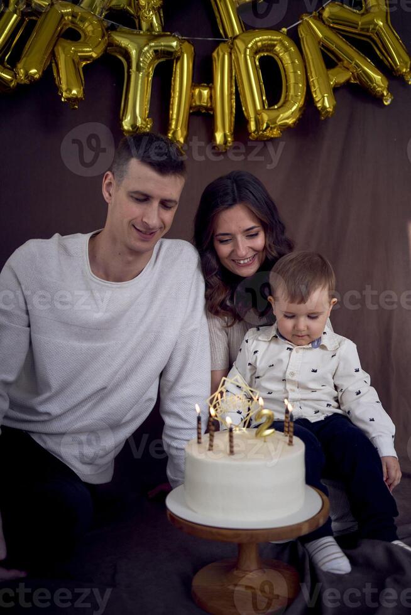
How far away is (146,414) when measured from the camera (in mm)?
1892

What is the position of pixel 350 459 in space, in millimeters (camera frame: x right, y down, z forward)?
(396, 415, 1657)

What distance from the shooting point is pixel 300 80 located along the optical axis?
2369 millimetres

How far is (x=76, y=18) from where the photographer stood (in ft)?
7.13

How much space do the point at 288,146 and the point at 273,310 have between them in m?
0.94

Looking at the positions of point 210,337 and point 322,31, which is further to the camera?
point 322,31

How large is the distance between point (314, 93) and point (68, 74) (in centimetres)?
95

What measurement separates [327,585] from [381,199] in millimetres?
1727

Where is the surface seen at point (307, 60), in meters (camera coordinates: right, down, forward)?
(0.40, -0.98, 2.40)

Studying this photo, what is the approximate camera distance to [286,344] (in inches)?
72.5

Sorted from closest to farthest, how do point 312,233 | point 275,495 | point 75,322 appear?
point 275,495 < point 75,322 < point 312,233

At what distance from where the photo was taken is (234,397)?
5.45ft

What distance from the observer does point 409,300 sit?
2674 mm

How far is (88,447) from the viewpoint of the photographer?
1.77 m

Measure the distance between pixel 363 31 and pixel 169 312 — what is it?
4.91 ft

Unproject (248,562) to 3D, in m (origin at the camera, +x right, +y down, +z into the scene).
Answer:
(0.10, 0.59, 1.41)

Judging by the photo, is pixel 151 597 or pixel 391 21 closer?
pixel 151 597

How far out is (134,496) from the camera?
2.10 metres

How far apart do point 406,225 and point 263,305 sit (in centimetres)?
103

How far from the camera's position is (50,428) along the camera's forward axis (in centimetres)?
174

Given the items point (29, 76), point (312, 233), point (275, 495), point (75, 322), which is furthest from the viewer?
point (312, 233)

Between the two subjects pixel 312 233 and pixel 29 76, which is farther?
pixel 312 233

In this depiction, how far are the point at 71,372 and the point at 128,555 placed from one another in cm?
53
